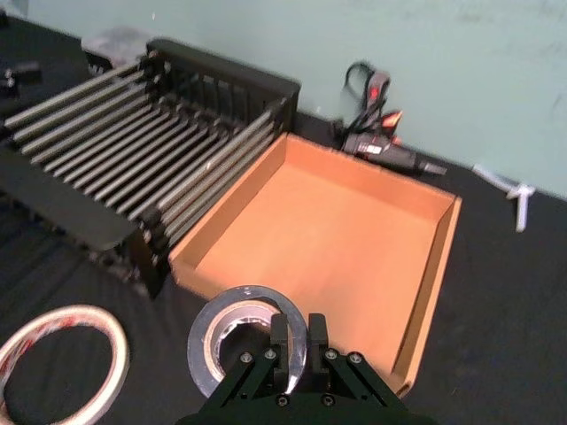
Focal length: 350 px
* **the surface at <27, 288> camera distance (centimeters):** 29.6
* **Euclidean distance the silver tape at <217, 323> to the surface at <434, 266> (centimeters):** 20.2
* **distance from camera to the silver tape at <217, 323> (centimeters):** 18.4
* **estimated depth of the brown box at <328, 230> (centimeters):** 35.7
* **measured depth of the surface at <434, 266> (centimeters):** 30.1
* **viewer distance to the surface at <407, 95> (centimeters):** 42.0
